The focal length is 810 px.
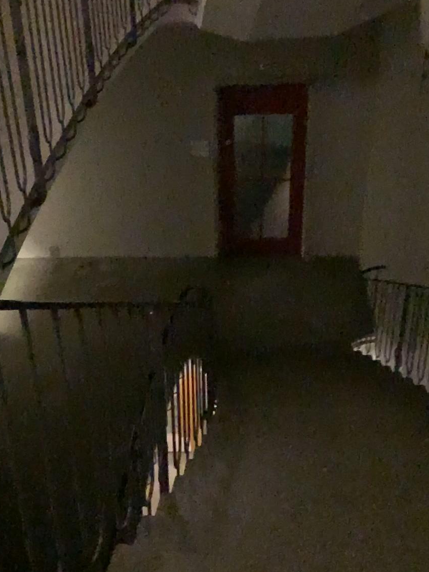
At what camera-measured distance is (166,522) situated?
2775mm

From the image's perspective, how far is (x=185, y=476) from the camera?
3462mm

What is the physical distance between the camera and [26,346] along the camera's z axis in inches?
83.2

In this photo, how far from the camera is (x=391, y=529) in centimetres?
289

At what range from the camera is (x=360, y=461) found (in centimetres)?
388

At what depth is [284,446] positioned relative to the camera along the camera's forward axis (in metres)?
4.18

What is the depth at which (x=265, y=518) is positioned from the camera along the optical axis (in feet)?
9.50
